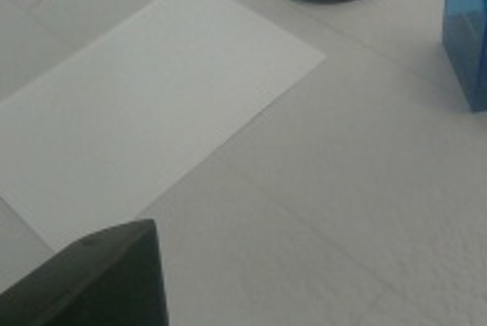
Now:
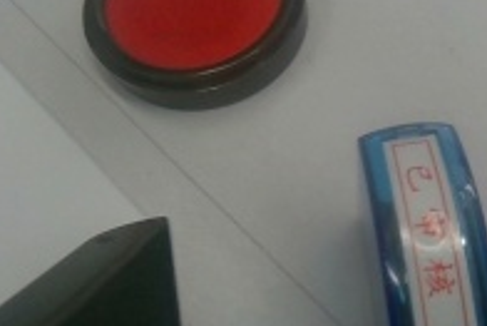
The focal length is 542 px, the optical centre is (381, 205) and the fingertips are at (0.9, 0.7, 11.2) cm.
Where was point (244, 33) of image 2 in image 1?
out of view
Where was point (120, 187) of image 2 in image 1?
[299, 38]
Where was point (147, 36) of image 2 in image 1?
out of view
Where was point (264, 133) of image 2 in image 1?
[377, 11]
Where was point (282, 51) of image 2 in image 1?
out of view
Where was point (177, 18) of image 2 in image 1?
out of view
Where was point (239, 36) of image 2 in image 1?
out of view
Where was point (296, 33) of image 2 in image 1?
out of view
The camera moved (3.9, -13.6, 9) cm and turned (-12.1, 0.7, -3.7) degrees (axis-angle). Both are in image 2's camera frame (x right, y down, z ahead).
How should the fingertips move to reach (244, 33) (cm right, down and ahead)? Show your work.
In image 1: out of view, so can't triangulate
Estimated depth ≈ 16.2 cm
Right of the camera = (x - centre x) × depth / focal length = (244 - 381) × 16.2 / 542 = -4.1 cm
Down from the camera = (y - centre y) × depth / focal length = (33 - 205) × 16.2 / 542 = -5.1 cm
From the fingertips = (right, down, depth) - fingertips = (-4.1, -5.1, 16.2) - (0.9, 0.7, 11.2) = (-5.0, -5.8, 5.0) cm
Would the fingertips close on that exact spot? no
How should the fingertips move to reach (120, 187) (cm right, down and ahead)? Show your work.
In image 1: (299, 38)
Lens distortion: small
Without the rotation = (299, 38) rotated by (12.1, -0.7, 3.7) degrees = (300, -105)
Parallax in y = -105 - 187 = -292 px
Pixels from centre = -105 - 205 = -310 px
Depth = (focal length × move down - pixels from centre × move ahead) / parallax = (542 × (-13.6) - (-310) × 9) / (-292) = (-7371.2 - (-2790)) / (-292) = -4581.2 / (-292) = 15.7 cm
Right of the camera = (x - centre x) × depth / focal length = (120 - 381) × 15.7 / 542 = -7.6 cm
Down from the camera = (y - centre y) × depth / focal length = (187 - 205) × 15.7 / 542 = -0.5 cm
From the fingertips = (right, down, depth) - fingertips = (-7.6, -0.5, 15.7) - (0.9, 0.7, 11.2) = (-8.5, -1.2, 4.5) cm
Would the fingertips close on that exact spot? no
